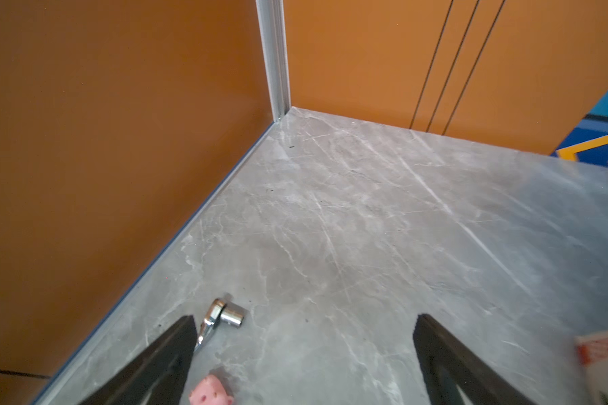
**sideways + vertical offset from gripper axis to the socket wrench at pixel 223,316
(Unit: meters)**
Move the gripper 0.098 m left and 0.154 m down.

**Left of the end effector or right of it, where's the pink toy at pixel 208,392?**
Going by the photo, left.

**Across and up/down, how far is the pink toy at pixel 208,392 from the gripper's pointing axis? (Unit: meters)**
The sideways and vertical offset from the gripper's axis to the pink toy at pixel 208,392 is 0.094 m left and 0.172 m down.

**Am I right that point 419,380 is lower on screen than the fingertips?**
Yes.

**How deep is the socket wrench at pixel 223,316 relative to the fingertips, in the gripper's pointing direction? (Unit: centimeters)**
12.6 cm along the approach axis.

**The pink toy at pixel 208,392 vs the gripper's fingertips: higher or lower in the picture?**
In the picture, the pink toy at pixel 208,392 appears lower than the gripper's fingertips.

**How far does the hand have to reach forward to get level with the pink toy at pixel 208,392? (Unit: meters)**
0.059 m.

